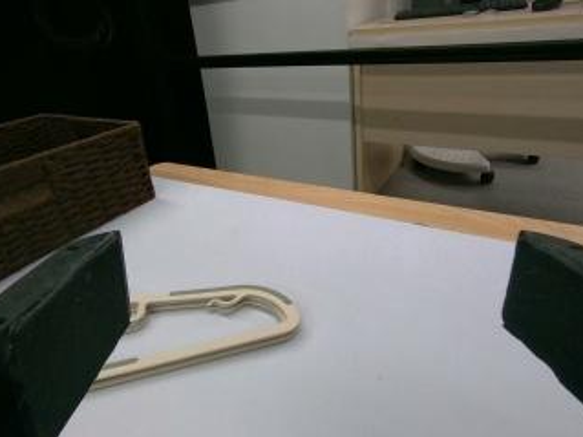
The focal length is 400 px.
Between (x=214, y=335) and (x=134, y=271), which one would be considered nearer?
(x=214, y=335)

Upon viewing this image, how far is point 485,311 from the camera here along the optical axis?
1.103ft

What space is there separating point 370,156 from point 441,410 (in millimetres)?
1497

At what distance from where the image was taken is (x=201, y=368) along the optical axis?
31.0 centimetres

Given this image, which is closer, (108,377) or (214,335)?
(108,377)

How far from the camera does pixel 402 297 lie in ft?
1.18

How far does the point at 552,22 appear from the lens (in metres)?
1.03

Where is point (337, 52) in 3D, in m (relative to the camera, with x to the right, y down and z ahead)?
(0.128, -0.466, 1.116)

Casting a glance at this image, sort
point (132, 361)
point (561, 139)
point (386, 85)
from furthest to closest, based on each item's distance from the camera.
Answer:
point (386, 85), point (561, 139), point (132, 361)

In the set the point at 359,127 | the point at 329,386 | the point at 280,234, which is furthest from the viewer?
the point at 359,127

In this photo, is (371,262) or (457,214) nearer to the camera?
(371,262)

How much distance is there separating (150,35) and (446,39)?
96.0cm

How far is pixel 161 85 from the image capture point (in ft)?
4.63

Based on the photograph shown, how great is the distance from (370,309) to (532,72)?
1.18m

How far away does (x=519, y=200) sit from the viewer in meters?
1.67

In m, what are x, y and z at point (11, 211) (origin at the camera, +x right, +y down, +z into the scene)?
(-0.316, -0.008, 0.435)

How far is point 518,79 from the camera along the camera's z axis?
122.7 centimetres

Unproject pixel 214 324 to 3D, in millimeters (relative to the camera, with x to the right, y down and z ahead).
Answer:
(-69, 95, 353)

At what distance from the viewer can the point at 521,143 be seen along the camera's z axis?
51.44 inches

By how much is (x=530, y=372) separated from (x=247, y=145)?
1622mm

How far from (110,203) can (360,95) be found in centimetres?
119.1

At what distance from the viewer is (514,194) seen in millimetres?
1717

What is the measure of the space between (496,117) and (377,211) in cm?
100.4
